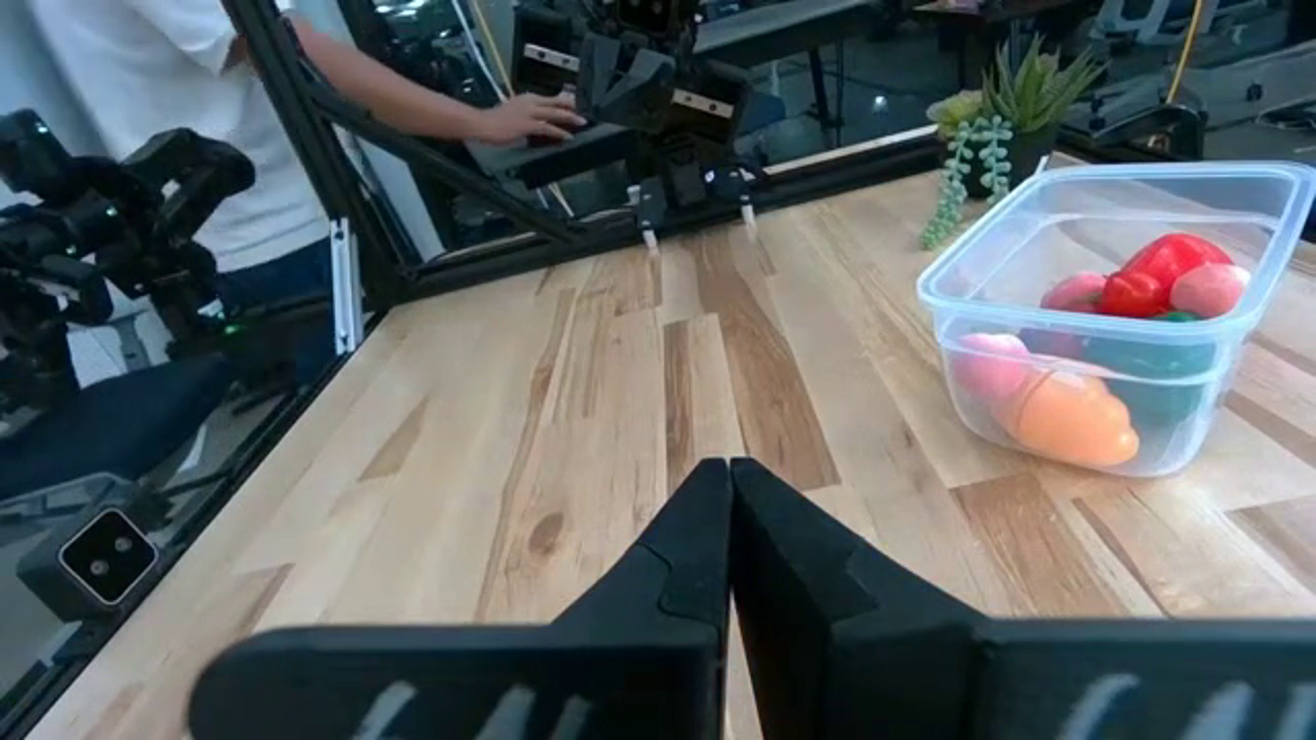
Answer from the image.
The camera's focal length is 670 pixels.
Estimate the camera-relative 3D coordinates of the tupperware. Units: mm. Axes: x right, y up, z backward.
171, -1, -246
